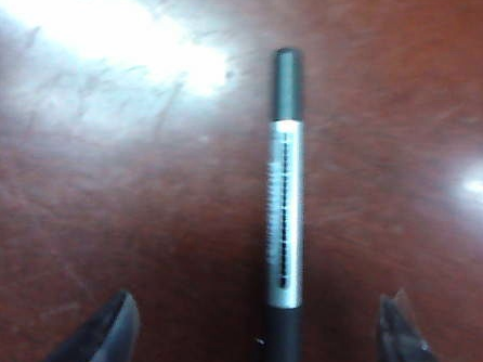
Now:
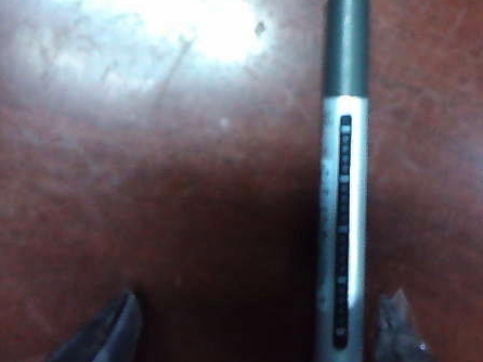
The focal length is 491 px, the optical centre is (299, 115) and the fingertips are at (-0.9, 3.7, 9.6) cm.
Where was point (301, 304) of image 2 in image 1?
[257, 262]
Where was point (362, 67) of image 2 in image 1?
[297, 102]
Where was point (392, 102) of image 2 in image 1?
[320, 124]
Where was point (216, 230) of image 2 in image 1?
[198, 212]
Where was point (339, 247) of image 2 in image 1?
[283, 221]
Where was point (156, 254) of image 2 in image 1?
[156, 229]
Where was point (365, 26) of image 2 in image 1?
[299, 74]
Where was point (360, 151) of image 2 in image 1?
[297, 157]
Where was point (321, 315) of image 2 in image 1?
[270, 266]
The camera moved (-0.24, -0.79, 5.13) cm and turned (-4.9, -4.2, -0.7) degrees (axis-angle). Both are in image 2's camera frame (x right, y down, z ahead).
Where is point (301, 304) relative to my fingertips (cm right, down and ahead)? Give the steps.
In image 1: (257, 262)
Lens distortion: small
With the camera's turn undone = (257, 262) rotated by (4.9, 4.2, 0.7) degrees = (292, 217)
Shift in y = 217 − 304 = -87 px
Pixels from centre = 217 − 115 = 102 px
Depth = (focal length × move down − pixels from centre × move ahead) ÷ shift = (491 × (-0.79) − 102 × 5.13) ÷ (-87) = (-387.89 − 523.26) ÷ (-87) = -911.15 ÷ (-87) = 10.5 cm
Right of the camera = (x − centre x) × depth ÷ focal length = (301 − 299) × 10.5 ÷ 491 = 0.0 cm
Down from the camera = (y − centre y) × depth ÷ focal length = (304 − 115) × 10.5 ÷ 491 = 4.0 cm
Offset = (right, down, depth) − fingertips = (0.0, 4.0, 10.5) − (-0.9, 3.7, 9.6) = (0.9, 0.3, 0.9) cm
Would closing now pinch that exact spot? maybe
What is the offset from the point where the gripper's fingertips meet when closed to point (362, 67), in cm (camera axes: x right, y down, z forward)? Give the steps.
In image 1: (297, 102)
Lens distortion: small
With the camera's turn undone = (297, 102) rotated by (4.9, 4.2, 0.7) degrees = (334, 60)
Shift in x = 334 − 362 = -28 px
Pixels from centre = 334 − 299 = 35 px
Depth = (focal length × move right − pixels from centre × move ahead) ÷ shift = (491 × (-0.24) − 35 × 5.13) ÷ (-28) = (-117.84 − 179.55) ÷ (-28) = -297.39 ÷ (-28) = 10.6 cm
Right of the camera = (x − centre x) × depth ÷ focal length = (362 − 299) × 10.6 ÷ 491 = 1.4 cm
Down from the camera = (y − centre y) × depth ÷ focal length = (67 − 115) × 10.6 ÷ 491 = -1.0 cm
Offset = (right, down, depth) − fingertips = (1.4, -1.0, 10.6) − (-0.9, 3.7, 9.6) = (2.3, -4.7, 1.0) cm
Would closing now pinch that exact spot? no
